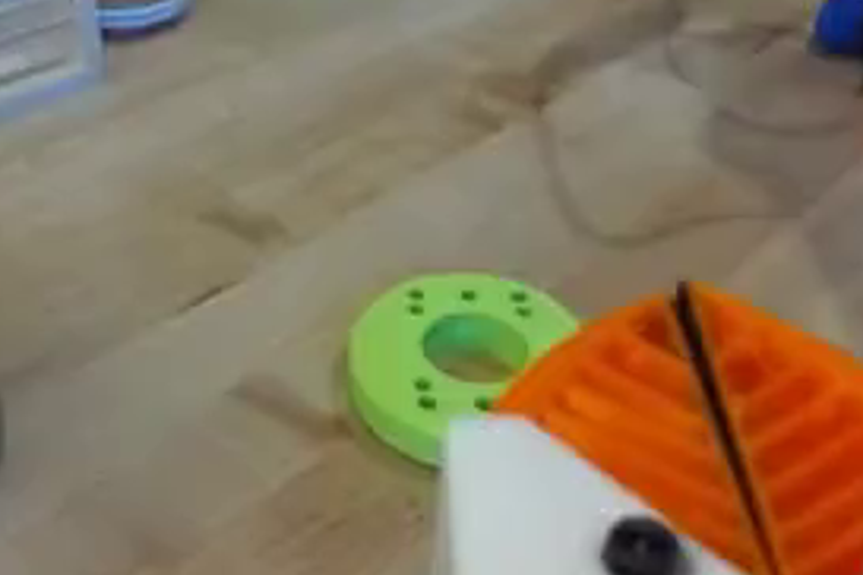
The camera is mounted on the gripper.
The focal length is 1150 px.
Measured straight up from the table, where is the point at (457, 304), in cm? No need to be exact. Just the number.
2
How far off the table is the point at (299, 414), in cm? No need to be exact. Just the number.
0
